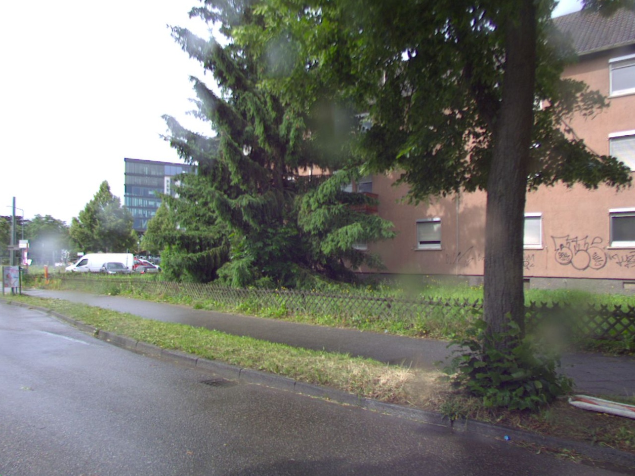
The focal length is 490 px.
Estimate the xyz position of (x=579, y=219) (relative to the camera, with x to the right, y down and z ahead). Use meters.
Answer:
(10.05, -0.68, 19.71)

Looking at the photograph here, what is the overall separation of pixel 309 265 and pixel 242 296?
24.7 feet

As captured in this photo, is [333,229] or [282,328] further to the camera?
[333,229]

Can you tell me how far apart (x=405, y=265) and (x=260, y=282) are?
959cm

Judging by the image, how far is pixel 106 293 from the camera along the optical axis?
19440mm

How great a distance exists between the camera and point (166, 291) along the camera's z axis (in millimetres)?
17078

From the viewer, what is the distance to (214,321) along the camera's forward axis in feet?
39.4

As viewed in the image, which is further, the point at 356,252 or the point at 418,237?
the point at 418,237

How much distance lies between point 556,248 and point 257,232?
38.9 feet

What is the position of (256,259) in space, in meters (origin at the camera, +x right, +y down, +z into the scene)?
(-2.18, 0.75, 17.25)

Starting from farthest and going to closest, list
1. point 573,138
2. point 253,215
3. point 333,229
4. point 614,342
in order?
point 333,229 > point 253,215 > point 614,342 > point 573,138

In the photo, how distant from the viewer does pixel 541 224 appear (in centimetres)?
2063

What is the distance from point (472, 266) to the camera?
22.1 m

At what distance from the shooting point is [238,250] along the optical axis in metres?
18.4

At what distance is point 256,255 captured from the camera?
1750cm

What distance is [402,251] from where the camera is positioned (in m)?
24.1

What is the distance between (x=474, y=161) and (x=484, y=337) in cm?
345

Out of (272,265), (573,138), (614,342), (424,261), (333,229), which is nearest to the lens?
(573,138)

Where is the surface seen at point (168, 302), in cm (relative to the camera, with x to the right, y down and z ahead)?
(-508, 214, 1640)

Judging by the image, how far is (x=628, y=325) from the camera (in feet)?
25.6

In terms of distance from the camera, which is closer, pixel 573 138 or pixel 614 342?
pixel 573 138

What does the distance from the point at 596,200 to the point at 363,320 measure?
1337cm

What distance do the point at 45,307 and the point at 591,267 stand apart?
19.7 meters
